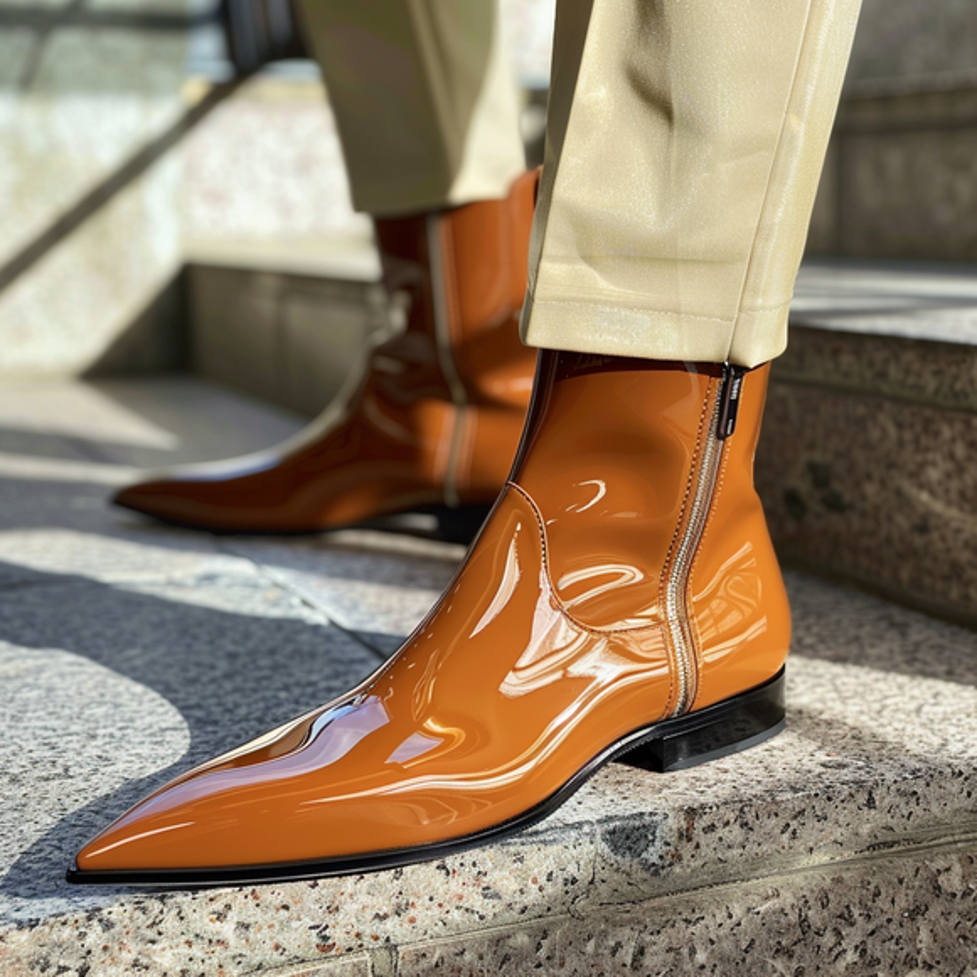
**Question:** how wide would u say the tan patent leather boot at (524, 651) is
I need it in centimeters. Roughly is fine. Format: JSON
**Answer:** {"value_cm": 9}

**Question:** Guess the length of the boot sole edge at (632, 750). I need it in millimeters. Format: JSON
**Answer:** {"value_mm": 272}

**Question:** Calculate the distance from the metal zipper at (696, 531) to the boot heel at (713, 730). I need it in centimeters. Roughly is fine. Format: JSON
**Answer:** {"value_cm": 8}

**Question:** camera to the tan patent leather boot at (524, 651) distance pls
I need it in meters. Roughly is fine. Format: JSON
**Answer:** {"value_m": 0.65}

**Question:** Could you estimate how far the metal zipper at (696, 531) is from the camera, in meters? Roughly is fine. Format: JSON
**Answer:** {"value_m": 0.67}

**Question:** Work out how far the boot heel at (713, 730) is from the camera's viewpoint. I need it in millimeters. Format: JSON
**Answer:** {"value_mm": 695}

